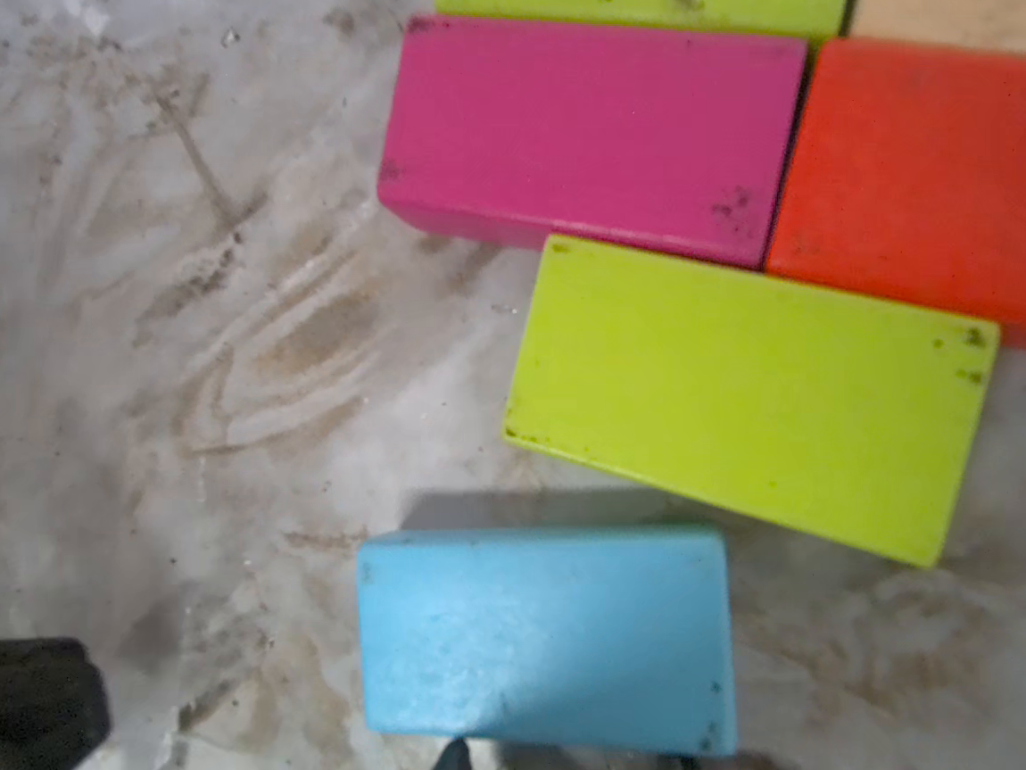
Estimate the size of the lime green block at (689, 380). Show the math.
Physical span ≈ 5.9 cm
Opposite edges: (523, 340), (968, 447)
Span in pixels = √((968 - 523)² + (447 - 340)²) = 458 px
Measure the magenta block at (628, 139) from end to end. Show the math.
Physical span ≈ 5.9 cm
Opposite edges: (391, 118), (786, 154)
Span in pixels = √((786 - 391)² + (154 - 118)²) = 397 px
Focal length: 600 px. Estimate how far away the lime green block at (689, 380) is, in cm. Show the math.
Distance = focal length × physical span / span in pixels = 600 × 5.9 / 458 = 7.7 cm
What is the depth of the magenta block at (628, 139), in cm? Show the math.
Distance = focal length × physical span / span in pixels = 600 × 5.9 / 397 = 8.9 cm
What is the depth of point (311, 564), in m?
0.114
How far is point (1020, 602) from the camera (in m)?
0.085
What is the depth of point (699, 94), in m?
0.082
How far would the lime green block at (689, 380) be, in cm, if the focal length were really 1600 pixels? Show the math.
Distance = focal length × physical span / span in pixels = 1600 × 5.9 / 458 = 20.6 cm
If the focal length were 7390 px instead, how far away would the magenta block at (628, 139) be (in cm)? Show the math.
Distance = focal length × physical span / span in pixels = 7390 × 5.9 / 397 = 109.8 cm
